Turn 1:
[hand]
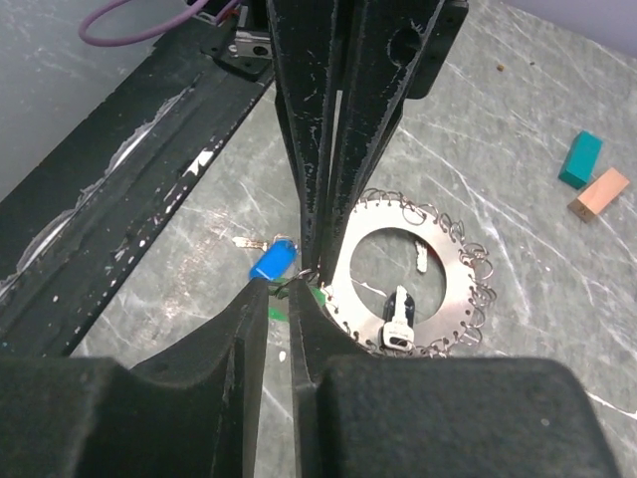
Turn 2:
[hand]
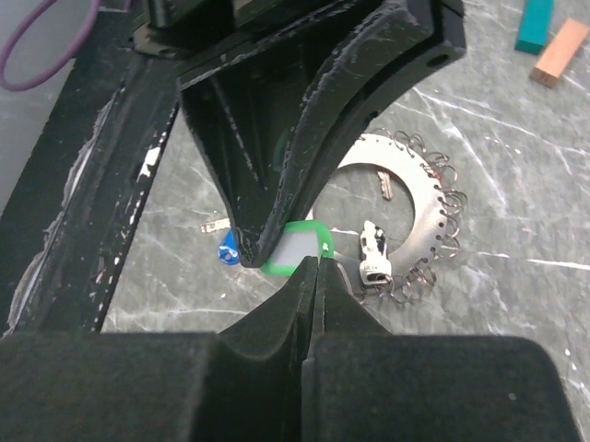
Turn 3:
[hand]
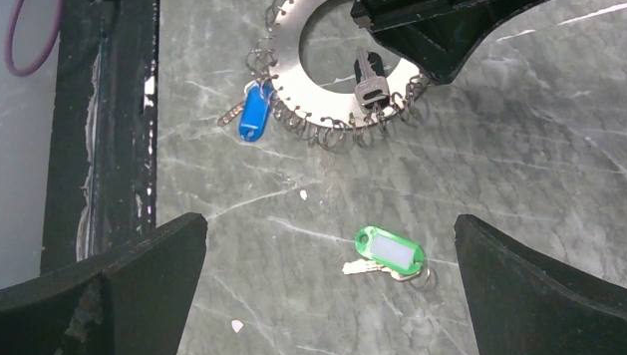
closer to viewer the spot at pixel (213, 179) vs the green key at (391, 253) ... The green key at (391, 253).
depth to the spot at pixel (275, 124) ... 34.7 cm.
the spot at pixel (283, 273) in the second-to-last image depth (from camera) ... 17.3 cm.
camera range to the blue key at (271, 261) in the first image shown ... 35.2 cm.
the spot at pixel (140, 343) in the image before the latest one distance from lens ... 3.4 cm.
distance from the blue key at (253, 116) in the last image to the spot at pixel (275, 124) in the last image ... 1.9 cm.
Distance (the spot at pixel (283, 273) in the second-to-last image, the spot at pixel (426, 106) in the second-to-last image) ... 27.0 cm.
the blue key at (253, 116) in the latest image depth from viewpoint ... 35.1 cm.
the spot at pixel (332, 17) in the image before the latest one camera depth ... 11.3 cm.
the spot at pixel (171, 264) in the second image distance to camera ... 34.5 cm.
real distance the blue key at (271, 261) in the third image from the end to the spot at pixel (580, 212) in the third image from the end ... 32.2 cm.
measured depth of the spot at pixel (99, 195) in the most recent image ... 39.4 cm.
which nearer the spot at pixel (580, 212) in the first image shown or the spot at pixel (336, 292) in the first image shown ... The spot at pixel (336, 292) in the first image shown.
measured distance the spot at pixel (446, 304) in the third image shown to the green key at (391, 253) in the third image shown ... 4.7 cm.
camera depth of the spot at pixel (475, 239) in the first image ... 41.3 cm.
